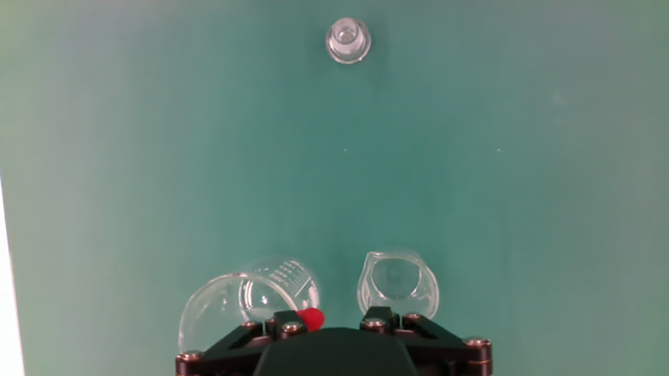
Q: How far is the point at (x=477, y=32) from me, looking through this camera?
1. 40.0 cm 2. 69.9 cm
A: 1.
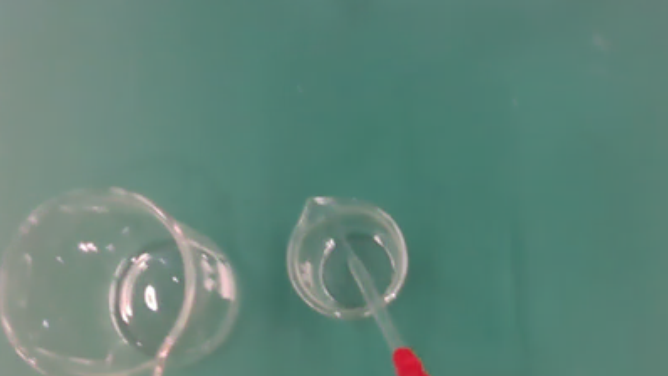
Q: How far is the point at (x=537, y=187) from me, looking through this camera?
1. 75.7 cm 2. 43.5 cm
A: 2.
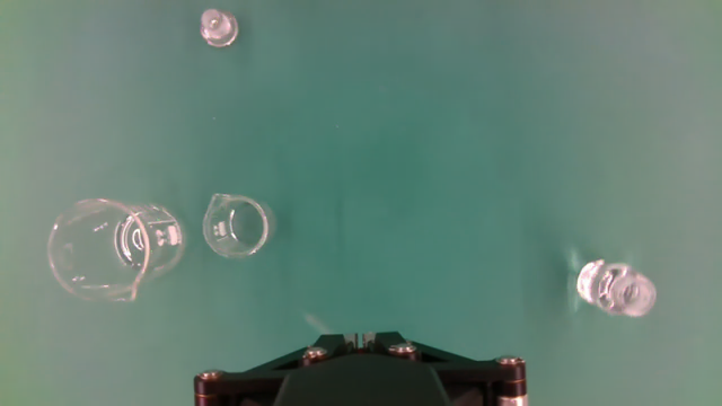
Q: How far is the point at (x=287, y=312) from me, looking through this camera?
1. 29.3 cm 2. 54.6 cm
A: 2.
